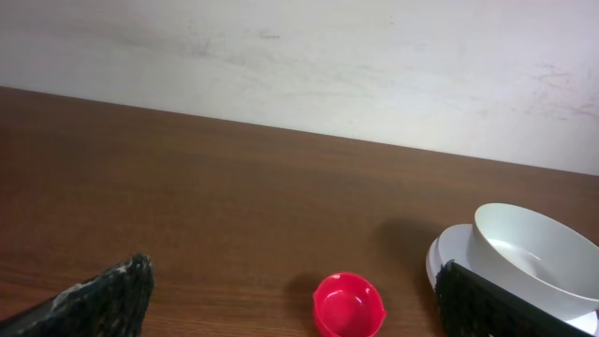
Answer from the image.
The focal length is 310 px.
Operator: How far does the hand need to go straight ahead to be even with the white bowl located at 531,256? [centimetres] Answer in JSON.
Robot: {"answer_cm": 17.9}
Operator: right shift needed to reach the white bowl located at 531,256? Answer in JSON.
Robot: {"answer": true}
